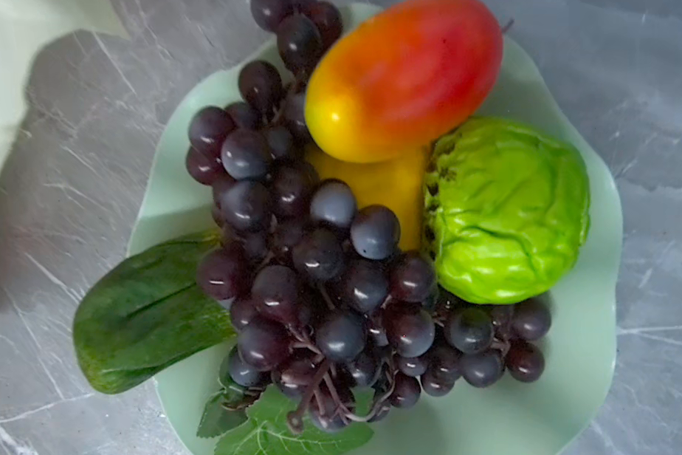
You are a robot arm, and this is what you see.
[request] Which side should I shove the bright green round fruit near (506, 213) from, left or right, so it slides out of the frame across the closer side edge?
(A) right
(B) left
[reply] B
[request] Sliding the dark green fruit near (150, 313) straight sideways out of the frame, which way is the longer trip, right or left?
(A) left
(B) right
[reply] B
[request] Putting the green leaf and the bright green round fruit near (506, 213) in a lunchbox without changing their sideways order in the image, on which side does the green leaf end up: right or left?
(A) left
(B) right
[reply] A
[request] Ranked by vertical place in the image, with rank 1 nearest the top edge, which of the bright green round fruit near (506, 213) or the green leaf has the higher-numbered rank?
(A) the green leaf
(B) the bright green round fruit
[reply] A
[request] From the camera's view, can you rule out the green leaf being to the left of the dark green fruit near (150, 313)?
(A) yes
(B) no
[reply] A
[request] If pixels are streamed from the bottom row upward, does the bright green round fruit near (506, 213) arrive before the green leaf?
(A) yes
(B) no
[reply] B
